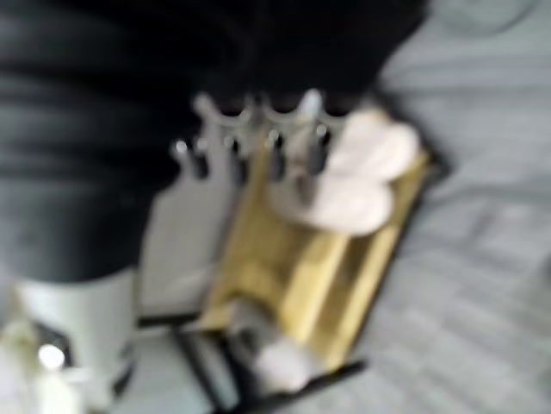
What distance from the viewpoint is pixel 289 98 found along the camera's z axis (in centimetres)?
10.2

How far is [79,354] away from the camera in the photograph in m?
0.182

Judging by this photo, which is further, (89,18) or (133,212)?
(133,212)

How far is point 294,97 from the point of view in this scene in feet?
0.332

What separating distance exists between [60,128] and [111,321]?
130 millimetres

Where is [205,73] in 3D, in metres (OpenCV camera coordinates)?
(-0.021, -0.055, 0.102)

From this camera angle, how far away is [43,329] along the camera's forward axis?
16.5 centimetres

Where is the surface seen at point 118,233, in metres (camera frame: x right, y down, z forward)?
(-0.072, 0.007, 0.135)

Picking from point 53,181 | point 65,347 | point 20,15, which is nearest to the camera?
point 20,15

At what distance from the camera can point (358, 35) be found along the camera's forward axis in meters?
0.103

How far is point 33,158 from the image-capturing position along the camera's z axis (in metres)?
0.098

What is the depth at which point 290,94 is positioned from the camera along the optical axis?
0.328 feet

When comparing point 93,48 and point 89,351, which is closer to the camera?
point 93,48

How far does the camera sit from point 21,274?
0.434 ft

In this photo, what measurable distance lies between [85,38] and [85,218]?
71mm

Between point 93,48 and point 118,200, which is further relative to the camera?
point 118,200

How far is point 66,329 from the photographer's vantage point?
0.165 meters

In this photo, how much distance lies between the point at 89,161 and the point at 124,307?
110mm

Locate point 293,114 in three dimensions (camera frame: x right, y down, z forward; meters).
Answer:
(0.012, -0.042, 0.108)

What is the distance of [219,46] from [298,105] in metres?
0.035

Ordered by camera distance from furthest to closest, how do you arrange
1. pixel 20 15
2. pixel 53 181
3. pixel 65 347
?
pixel 65 347, pixel 53 181, pixel 20 15

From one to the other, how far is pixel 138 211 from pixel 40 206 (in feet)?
0.122

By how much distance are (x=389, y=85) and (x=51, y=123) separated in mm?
787
